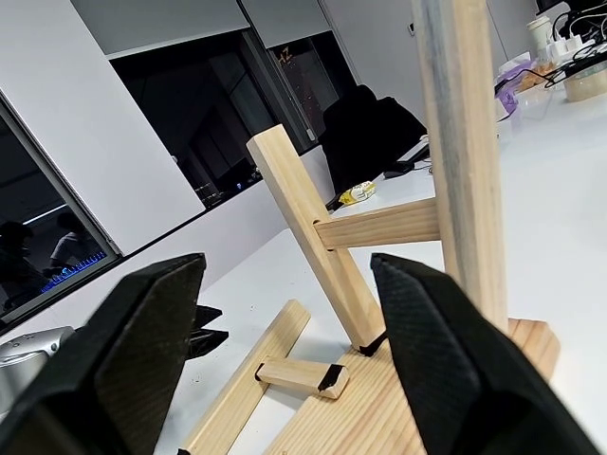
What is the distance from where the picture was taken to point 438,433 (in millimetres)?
64

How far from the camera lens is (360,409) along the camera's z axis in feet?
0.682

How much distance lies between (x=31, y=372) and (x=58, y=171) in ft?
4.203

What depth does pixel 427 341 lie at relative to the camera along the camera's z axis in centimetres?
6.7

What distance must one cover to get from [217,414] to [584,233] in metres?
0.388

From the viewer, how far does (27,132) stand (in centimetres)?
115.9

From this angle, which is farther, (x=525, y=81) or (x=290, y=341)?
(x=525, y=81)

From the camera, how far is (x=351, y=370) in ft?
0.808

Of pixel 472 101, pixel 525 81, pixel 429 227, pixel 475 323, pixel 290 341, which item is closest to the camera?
pixel 475 323

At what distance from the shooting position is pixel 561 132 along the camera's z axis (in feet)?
1.658

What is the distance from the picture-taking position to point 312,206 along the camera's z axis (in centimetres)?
26.1

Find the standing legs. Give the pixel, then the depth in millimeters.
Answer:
(313, 227), 255 millimeters

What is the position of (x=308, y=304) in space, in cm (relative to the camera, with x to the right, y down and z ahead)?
(2.1, 9.2, 44.0)

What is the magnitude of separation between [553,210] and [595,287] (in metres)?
0.145

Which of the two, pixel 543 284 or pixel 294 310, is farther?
pixel 294 310

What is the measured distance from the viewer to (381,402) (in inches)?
7.99

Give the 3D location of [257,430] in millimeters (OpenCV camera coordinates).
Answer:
(-35, 176, 273)

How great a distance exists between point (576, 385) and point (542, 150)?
47.4 cm
